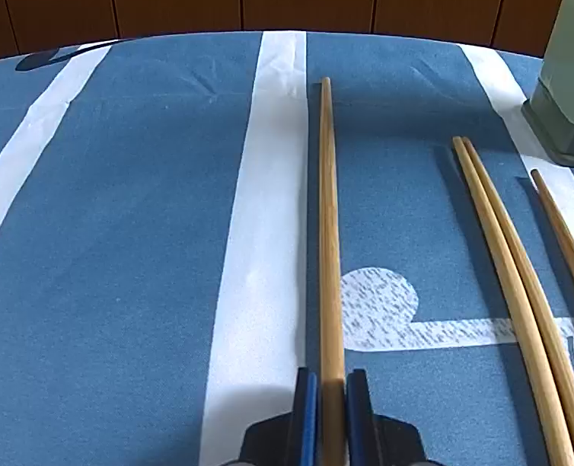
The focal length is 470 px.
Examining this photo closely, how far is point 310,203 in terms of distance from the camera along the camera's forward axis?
0.18 m

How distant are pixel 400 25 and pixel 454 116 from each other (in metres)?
1.19

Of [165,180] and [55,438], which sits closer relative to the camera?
[55,438]

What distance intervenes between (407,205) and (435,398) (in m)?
0.08

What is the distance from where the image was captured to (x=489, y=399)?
12.3cm

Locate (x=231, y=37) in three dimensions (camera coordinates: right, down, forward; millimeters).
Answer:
(-38, -129, 289)

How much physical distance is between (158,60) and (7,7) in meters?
1.36

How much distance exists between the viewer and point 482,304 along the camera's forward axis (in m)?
0.15

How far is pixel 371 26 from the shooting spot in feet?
4.15

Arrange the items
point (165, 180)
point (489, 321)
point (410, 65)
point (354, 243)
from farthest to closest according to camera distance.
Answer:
point (410, 65), point (165, 180), point (354, 243), point (489, 321)

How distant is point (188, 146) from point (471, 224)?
12.6cm

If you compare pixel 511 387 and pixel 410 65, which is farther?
pixel 410 65

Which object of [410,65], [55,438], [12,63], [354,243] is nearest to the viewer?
[55,438]

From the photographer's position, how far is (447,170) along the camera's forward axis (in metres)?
0.20

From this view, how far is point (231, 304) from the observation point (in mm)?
149

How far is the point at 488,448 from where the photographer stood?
4.43 inches

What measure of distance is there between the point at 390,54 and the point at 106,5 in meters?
1.25

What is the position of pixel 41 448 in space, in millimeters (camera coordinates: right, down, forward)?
(-74, 61, 113)

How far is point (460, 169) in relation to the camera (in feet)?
0.65

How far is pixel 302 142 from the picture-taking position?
20.9 centimetres

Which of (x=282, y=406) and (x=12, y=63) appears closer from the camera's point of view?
(x=282, y=406)

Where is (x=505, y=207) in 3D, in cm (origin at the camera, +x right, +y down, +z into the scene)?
(9.1, -1.2, 18.1)

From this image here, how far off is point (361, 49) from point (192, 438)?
24.6 cm
